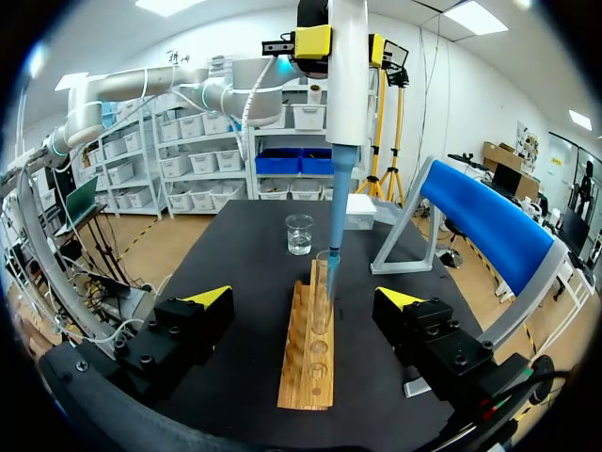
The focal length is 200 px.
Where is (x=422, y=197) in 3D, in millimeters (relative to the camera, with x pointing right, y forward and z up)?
(224, 330, 44)

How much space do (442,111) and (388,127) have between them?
931mm

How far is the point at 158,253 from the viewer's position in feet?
5.122

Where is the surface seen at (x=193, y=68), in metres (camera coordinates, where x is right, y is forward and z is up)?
(-0.351, 0.409, 0.477)

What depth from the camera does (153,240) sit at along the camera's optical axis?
5.683 feet

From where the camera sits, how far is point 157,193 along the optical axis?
2237mm

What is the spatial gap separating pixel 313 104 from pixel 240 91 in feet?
4.579

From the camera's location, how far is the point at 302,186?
7.133 ft

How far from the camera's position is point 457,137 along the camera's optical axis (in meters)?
2.024

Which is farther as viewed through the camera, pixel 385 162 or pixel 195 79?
pixel 385 162

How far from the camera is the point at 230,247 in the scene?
509 millimetres

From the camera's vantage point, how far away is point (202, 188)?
6.987ft

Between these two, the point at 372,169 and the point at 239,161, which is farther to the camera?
the point at 239,161

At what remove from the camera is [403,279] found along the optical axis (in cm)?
40.1

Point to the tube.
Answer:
[324,291]

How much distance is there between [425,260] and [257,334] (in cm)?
41.2

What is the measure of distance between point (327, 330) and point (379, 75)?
6.337 ft
